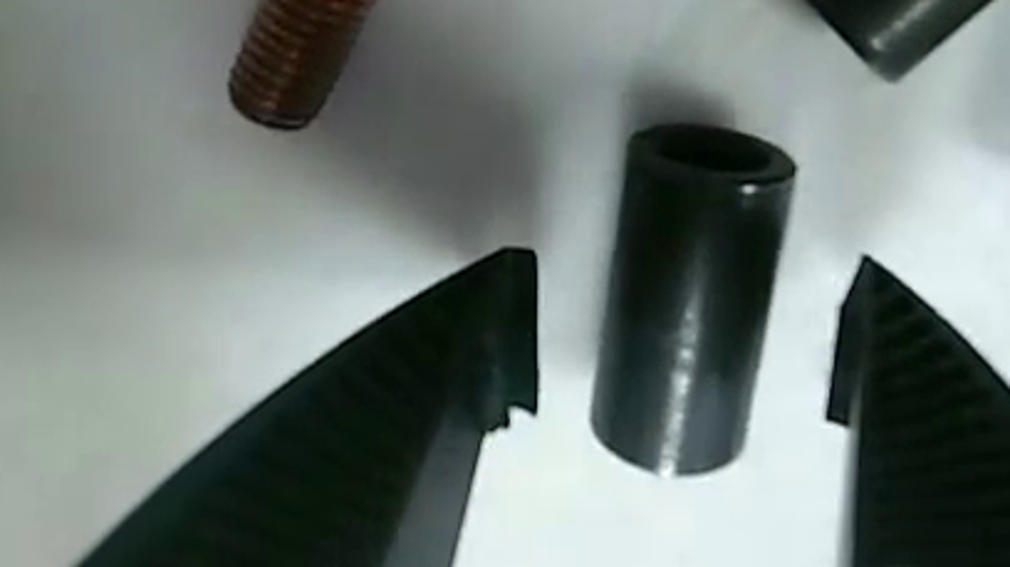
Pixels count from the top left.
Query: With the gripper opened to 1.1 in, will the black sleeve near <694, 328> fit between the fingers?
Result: yes
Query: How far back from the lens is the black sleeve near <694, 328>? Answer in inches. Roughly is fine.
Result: about 5 in
